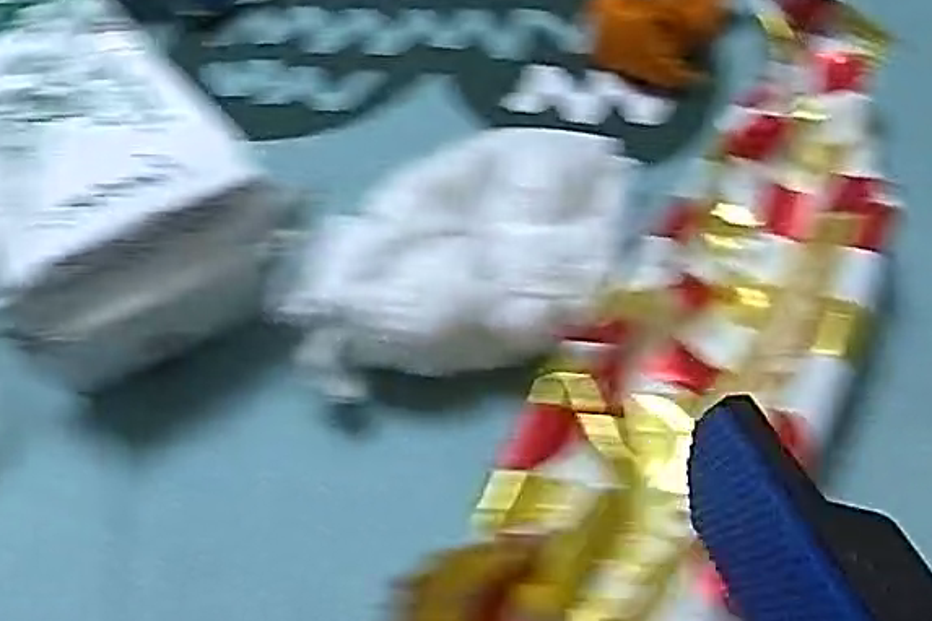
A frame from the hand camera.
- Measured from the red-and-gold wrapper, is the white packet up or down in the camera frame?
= up
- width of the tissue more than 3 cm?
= yes
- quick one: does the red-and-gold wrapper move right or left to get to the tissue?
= left
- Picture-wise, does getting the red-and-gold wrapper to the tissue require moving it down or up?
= up
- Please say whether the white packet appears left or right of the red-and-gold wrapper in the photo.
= left
